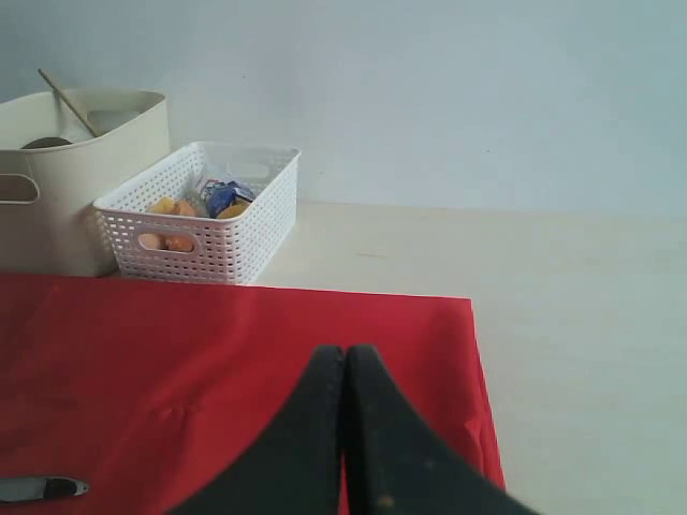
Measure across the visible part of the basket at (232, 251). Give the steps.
Actual span ≈ 22.3 cm
Opposite edges: (94, 205), (295, 218)
Apparent span = √((295 − 94)² + (218 − 205)²) = 201 px
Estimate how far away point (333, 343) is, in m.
0.431
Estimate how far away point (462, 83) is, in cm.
61.7
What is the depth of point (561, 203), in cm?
67.4
